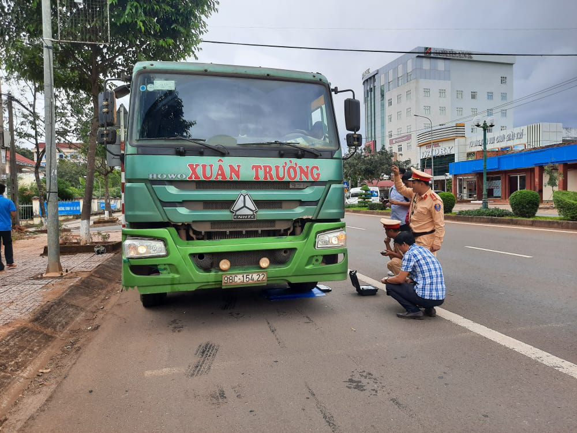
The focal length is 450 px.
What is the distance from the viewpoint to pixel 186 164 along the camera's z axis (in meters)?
4.60

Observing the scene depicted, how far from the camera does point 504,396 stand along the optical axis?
9.84 ft

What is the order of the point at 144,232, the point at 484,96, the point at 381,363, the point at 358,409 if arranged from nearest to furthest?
the point at 358,409 < the point at 381,363 < the point at 144,232 < the point at 484,96

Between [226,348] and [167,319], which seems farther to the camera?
[167,319]

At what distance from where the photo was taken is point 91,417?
2.92 meters

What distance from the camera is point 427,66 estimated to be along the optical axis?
72000 millimetres

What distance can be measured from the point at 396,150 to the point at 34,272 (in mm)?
70617

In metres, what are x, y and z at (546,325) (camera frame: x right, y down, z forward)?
(2.56, 1.08, 4.50)

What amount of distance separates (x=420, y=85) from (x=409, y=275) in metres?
71.4

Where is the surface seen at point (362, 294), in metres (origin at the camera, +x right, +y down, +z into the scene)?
(0.99, 1.05, 6.09)

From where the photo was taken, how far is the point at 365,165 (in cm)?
4847

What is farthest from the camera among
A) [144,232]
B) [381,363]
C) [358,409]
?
[144,232]

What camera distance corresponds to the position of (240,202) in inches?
187

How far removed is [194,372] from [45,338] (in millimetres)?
1996

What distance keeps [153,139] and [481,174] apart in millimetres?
43261

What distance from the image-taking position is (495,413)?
2791 millimetres

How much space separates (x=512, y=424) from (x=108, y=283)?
6711 mm

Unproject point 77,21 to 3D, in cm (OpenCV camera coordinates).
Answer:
(-430, -399, 926)

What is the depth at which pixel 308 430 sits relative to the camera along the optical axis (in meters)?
2.65

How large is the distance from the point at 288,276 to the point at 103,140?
2.58 meters

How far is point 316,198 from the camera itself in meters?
5.02

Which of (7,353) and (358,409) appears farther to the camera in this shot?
(7,353)
